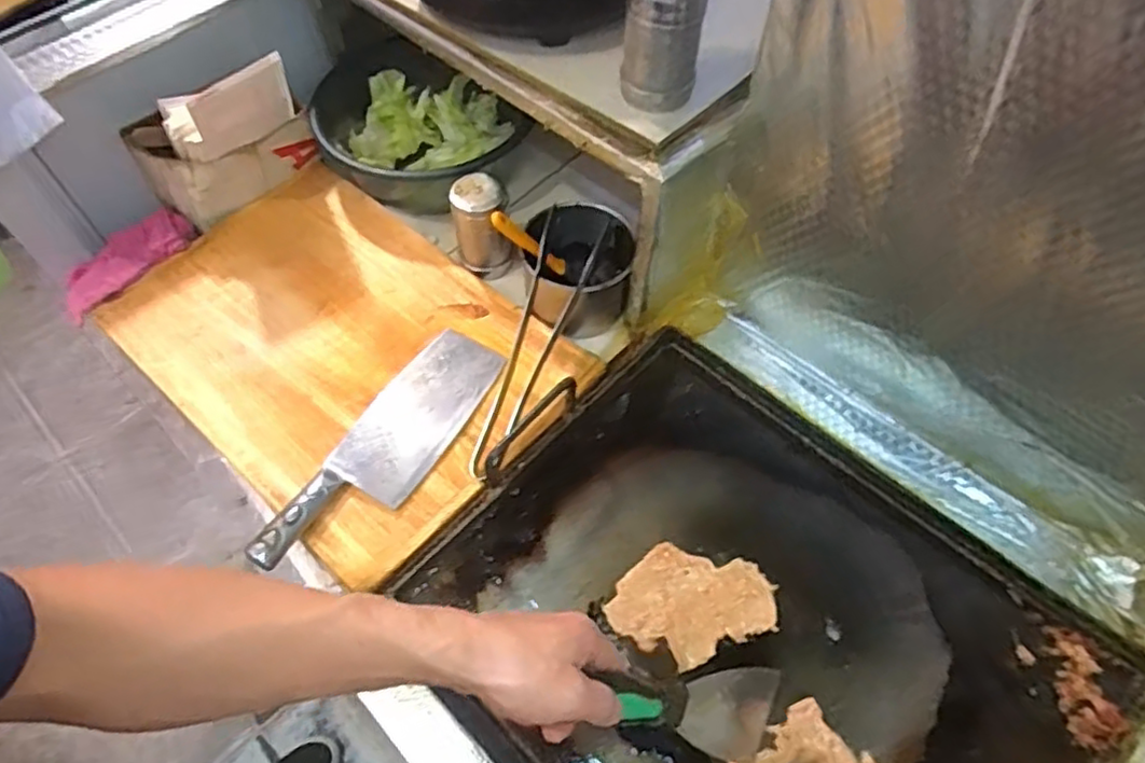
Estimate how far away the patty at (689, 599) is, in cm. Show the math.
Edge pixels: (602, 607), (777, 607)
Physical span ~ 15.4 cm
Span in the image = 777 - 602 = 175 px
Focal length ~ 720 px
Distance = focal length * physical span / span in the image = 720 * 15.4 / 175 = 63.4 cm
